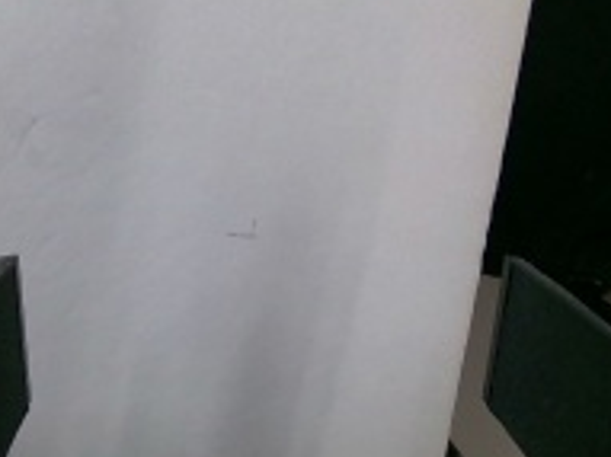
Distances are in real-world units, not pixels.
the point at 519,276–the point at 244,279 distance	3.0 inches
the point at 33,429 minus the point at 519,276 depth	2.0 inches
range to the point at 235,75	6.7 inches
Distance (the point at 49,298, the point at 510,183)	9.2 inches
the point at 497,452 range from camera	33.6 inches
Distance (the point at 33,429, the point at 497,452)	30.8 inches
